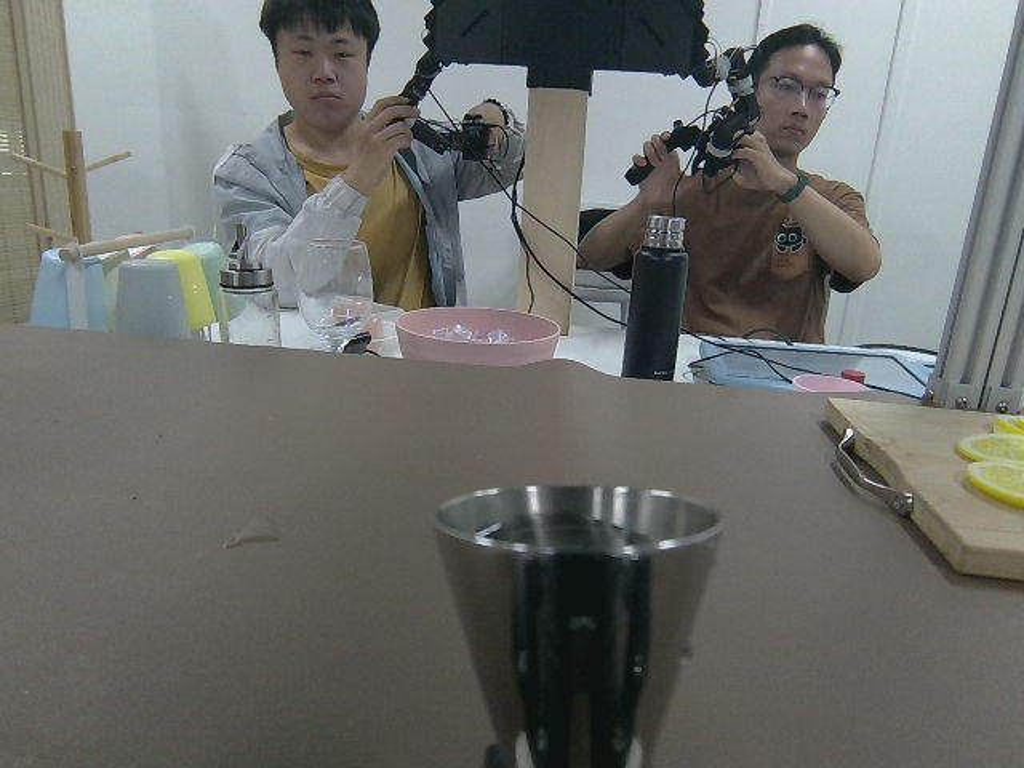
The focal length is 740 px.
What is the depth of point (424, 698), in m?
0.265
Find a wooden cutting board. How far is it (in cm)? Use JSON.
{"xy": [908, 440], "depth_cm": 50.2}
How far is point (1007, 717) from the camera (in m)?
0.273
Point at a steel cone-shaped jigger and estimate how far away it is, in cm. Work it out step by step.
Pixel: (578, 583)
Edge pixels: (463, 627), (691, 627)
Span in pixels = 691 − 463 = 228 px
Real span ≈ 4.4 cm
Depth = focal length × real span ÷ span in pixels = 740 × 4.4 ÷ 228 = 14.3 cm
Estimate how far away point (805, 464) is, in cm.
49.8
